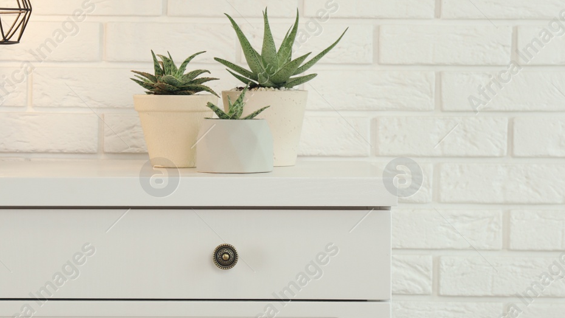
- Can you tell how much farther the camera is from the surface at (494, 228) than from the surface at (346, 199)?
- ~0.29 meters.
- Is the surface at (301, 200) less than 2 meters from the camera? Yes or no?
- Yes.
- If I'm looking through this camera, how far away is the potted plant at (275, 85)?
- ~1.22 meters.
